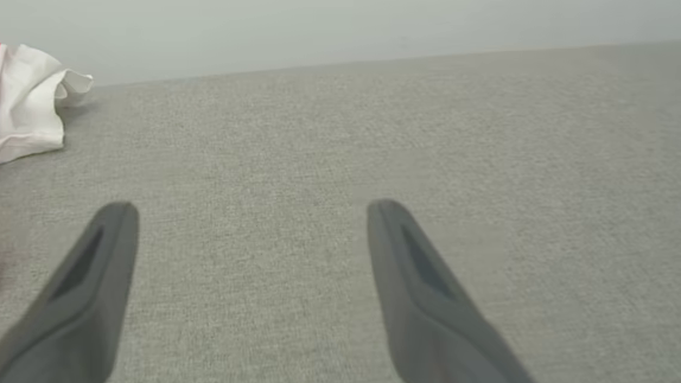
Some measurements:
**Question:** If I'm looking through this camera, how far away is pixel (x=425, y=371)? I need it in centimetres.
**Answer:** Approximately 7.8 cm

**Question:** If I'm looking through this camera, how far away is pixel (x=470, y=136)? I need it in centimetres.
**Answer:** Approximately 35.8 cm

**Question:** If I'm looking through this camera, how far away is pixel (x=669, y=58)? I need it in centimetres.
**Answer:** Approximately 46.6 cm

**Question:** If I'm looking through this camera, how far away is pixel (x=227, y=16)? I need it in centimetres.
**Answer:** Approximately 60.9 cm

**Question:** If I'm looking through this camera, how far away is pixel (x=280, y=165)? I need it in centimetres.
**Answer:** Approximately 32.6 cm

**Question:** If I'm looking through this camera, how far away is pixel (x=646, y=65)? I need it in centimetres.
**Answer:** Approximately 45.4 cm

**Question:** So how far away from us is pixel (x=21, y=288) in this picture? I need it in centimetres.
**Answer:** Approximately 24.1 cm

